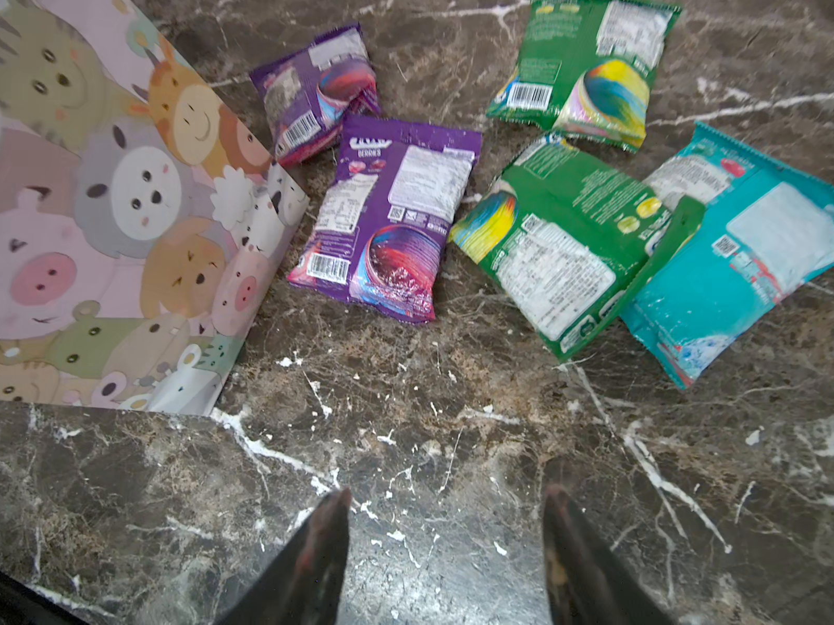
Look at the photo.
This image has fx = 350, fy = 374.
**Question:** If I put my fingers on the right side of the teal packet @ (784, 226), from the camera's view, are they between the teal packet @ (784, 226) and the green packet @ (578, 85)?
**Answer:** no

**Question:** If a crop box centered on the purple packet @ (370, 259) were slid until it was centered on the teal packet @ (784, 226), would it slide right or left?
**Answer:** right

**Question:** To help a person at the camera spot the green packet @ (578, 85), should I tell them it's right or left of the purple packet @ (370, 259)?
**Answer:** right

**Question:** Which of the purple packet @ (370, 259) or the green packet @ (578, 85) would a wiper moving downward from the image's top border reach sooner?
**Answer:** the green packet

